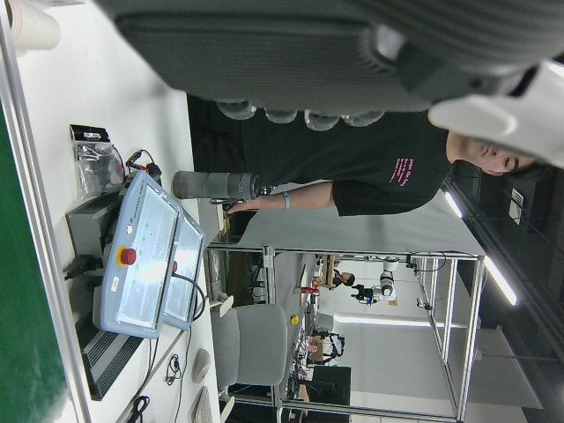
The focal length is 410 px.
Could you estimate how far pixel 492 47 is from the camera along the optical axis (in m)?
0.071

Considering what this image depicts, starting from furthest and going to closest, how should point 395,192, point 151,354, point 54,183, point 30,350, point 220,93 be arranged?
point 395,192 → point 151,354 → point 54,183 → point 30,350 → point 220,93

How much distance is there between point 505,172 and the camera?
1.099m

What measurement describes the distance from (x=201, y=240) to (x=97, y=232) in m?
0.430

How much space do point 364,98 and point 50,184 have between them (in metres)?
0.709

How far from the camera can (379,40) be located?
3.21 inches

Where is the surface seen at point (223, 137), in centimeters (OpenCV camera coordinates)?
(-18.6, -22.6, 126.6)

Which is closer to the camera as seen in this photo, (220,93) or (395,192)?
(220,93)

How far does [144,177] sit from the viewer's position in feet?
2.661

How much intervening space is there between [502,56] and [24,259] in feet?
0.989

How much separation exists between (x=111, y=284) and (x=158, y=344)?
39.4 centimetres

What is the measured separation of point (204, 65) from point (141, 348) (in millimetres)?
994

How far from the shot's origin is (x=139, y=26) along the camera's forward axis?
0.085m

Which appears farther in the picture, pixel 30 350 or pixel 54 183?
pixel 54 183

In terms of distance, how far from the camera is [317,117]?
0.183 meters

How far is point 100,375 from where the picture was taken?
719mm

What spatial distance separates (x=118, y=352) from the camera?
789 millimetres

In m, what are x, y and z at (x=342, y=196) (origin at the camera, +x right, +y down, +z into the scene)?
(0.193, -0.045, 1.335)

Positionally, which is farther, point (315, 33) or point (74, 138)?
point (74, 138)

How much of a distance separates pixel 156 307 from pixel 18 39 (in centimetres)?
54.8

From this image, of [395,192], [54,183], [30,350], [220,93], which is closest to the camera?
[220,93]

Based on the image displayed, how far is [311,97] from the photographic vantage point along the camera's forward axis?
10.4 centimetres

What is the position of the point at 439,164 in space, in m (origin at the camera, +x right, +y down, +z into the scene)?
(0.456, -0.133, 1.192)
